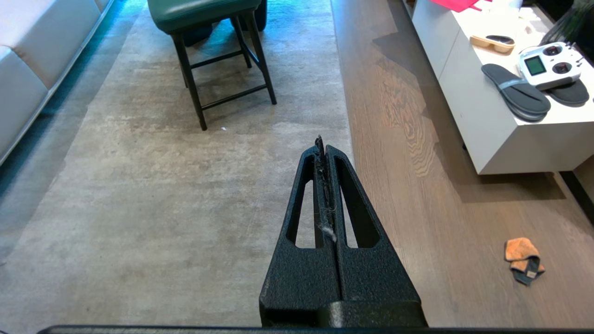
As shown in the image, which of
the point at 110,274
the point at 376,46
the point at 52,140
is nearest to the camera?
the point at 110,274

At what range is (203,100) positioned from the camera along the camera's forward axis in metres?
1.688

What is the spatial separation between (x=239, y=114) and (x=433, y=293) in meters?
1.224

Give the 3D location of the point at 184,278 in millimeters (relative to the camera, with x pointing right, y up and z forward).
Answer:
(-434, -409, 1149)

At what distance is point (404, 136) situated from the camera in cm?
148.1

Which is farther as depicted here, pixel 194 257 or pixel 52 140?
pixel 52 140

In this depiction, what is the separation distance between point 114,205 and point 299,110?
0.996 meters

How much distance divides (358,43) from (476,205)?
1236 millimetres

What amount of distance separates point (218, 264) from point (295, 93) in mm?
1001

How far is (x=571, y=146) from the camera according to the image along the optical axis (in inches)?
42.35

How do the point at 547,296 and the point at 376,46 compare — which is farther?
the point at 376,46

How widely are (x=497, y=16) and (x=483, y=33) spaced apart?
12.1 cm

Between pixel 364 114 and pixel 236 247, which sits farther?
pixel 364 114

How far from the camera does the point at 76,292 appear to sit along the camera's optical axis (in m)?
1.141

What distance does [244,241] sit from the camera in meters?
1.217

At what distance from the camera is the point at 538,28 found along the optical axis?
4.101 ft

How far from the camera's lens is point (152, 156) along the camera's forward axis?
148.7 centimetres

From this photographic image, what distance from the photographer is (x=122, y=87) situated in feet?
5.902

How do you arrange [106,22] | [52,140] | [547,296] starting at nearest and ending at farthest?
[547,296] < [52,140] < [106,22]

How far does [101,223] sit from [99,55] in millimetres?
1319

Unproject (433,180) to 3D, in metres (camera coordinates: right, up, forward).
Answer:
(0.605, -0.038, 1.333)

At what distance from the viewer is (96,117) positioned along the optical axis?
1.660 meters

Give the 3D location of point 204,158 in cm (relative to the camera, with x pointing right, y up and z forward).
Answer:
(-45.0, 6.2, 146.0)
